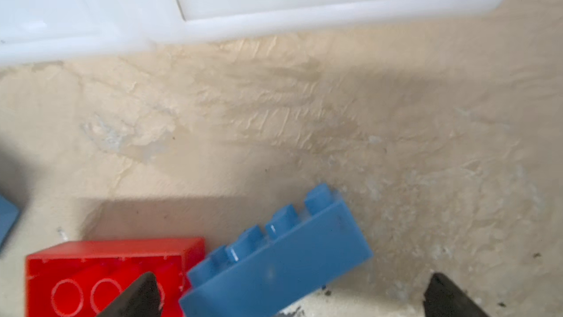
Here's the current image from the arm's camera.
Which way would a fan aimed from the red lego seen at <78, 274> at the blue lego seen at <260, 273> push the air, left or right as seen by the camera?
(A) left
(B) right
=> B
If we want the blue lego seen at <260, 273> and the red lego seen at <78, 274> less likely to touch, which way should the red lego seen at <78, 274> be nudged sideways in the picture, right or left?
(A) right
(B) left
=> B
